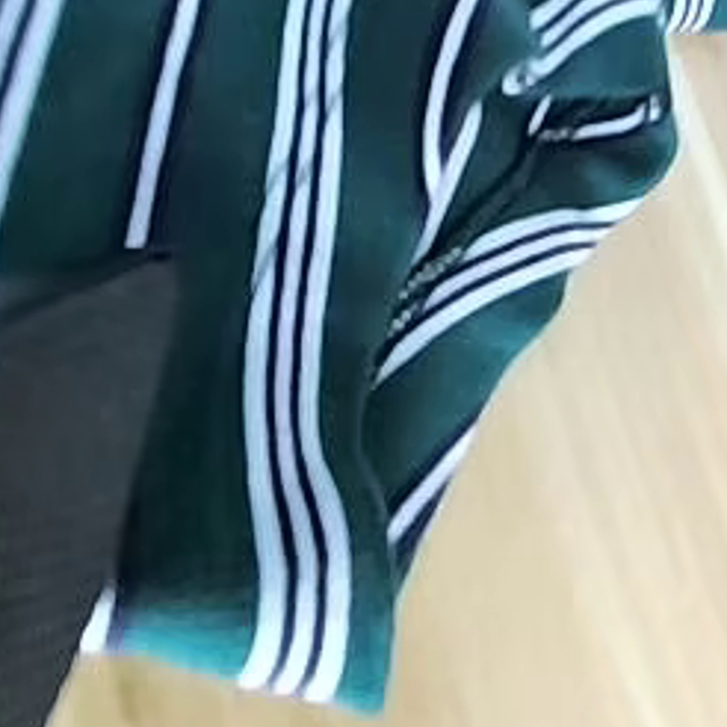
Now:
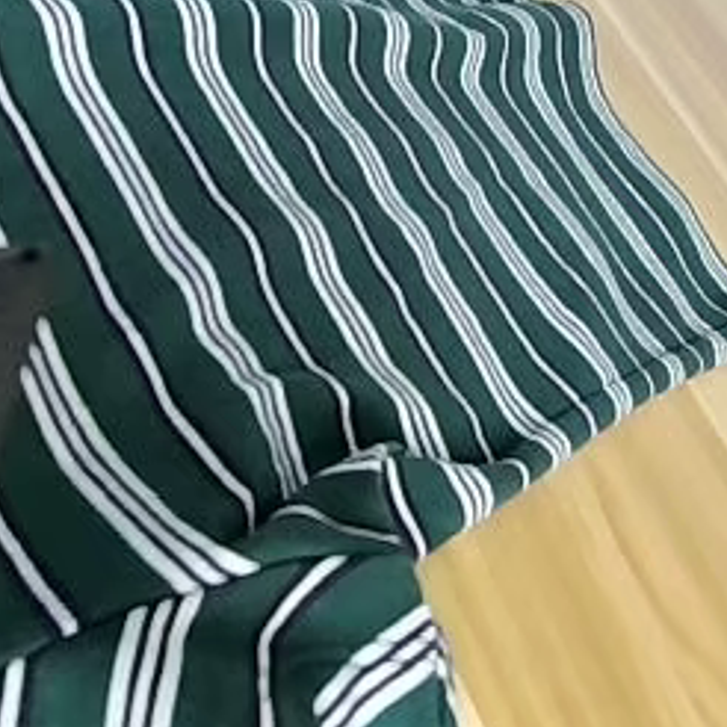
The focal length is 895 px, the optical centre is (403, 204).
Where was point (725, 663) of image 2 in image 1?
out of view
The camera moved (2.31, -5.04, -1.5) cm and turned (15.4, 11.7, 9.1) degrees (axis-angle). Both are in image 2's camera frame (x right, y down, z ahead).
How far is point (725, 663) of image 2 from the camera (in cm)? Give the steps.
In image 1: out of view, so can't triangulate
Estimated depth ≈ 24.6 cm
